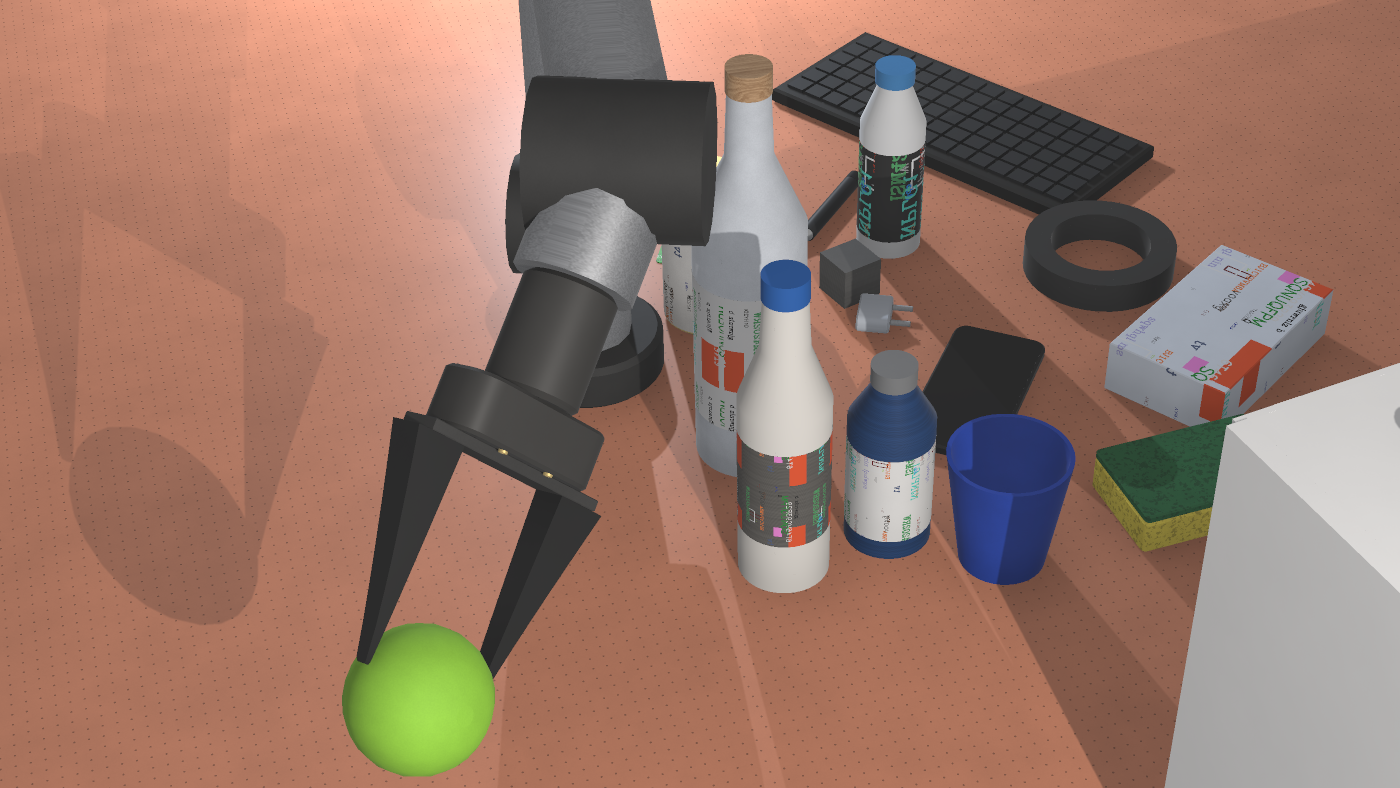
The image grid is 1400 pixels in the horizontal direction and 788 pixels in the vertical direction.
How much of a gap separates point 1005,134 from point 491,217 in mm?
430

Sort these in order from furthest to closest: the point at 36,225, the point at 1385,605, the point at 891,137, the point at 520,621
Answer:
the point at 36,225
the point at 891,137
the point at 520,621
the point at 1385,605

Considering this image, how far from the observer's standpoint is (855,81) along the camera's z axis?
1.88 m

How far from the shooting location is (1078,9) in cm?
200.7

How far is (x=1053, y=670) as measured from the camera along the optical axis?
135.2cm

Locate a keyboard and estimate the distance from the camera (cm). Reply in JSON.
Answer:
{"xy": [975, 127], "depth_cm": 181.8}

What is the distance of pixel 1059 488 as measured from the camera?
135.9 centimetres

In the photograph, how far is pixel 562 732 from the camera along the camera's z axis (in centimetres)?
131.9

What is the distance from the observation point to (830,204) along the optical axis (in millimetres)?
1740

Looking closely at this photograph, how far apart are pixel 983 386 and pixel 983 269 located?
15.7 centimetres

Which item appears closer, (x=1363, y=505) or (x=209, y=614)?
(x=1363, y=505)

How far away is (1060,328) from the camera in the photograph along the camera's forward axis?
1626mm

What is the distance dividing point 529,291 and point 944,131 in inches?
31.62

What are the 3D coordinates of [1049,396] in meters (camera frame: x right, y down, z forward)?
(0.250, 0.002, 1.563)

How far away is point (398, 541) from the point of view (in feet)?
3.40

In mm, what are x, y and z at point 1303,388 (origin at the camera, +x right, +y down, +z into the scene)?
(433, -4, 1565)

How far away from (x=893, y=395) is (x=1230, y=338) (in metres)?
0.31

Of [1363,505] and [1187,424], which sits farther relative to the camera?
[1187,424]
